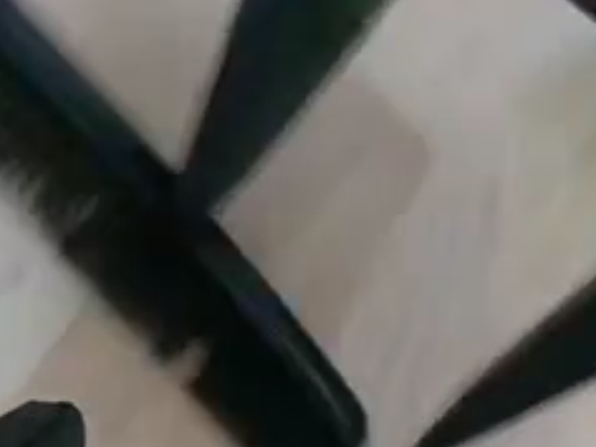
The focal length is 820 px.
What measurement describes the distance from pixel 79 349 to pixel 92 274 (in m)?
0.01

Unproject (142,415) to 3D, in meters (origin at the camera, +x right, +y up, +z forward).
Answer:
(-0.028, -0.035, 0.144)

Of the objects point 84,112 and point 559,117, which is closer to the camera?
point 84,112

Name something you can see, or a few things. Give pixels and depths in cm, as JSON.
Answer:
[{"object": "black comb", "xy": [84, 190], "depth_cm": 15.2}]

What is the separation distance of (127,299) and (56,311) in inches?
0.54

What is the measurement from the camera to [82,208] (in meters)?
0.15

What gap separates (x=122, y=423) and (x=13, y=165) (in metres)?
0.05

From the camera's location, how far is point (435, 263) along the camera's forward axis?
20.3 centimetres

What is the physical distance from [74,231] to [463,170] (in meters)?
0.11

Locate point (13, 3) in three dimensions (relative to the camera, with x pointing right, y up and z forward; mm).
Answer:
(-55, 42, 157)

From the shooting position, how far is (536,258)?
22.8 centimetres

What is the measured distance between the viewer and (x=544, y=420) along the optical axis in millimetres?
208

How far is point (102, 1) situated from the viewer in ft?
0.56

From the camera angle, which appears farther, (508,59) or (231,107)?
(508,59)

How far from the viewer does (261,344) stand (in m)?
0.16

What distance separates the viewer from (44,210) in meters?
0.15

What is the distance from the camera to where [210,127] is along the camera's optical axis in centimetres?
14.9
